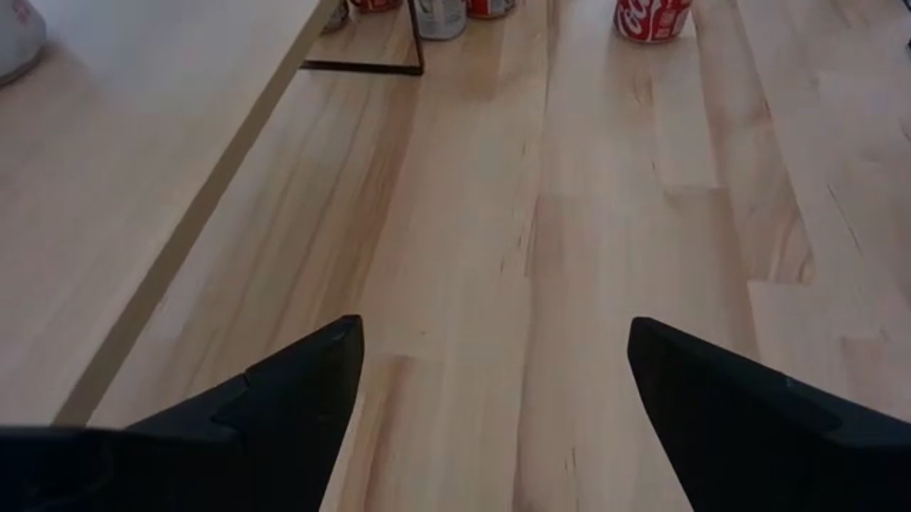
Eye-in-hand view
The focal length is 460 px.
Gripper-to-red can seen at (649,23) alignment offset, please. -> Shift 6.4 inches right and 4.6 inches up.
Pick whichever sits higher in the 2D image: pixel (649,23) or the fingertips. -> In the 2D image, pixel (649,23) appears higher than the fingertips.
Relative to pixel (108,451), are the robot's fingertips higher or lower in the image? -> The robot's fingertips are higher in the image.
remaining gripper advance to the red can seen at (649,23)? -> 14.5 inches more.
